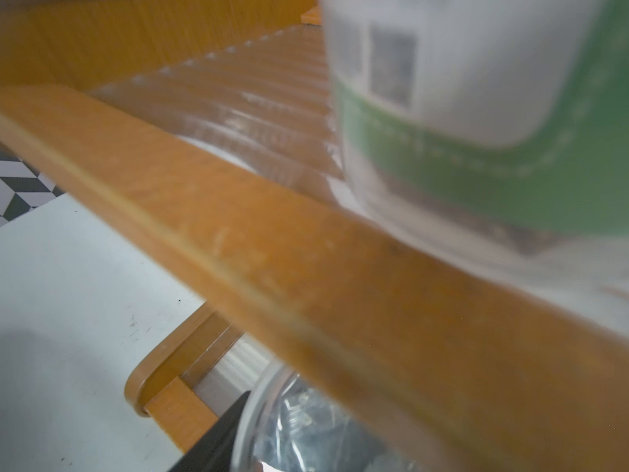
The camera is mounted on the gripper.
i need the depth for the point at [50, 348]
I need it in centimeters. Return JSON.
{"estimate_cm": 21.3}
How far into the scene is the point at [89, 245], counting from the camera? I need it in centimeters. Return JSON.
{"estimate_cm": 28.4}
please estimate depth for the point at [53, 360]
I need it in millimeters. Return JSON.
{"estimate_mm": 206}
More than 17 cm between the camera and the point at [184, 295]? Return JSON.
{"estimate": true}
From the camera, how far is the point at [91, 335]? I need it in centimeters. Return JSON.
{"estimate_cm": 21.6}
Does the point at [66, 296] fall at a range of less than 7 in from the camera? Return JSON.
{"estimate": false}
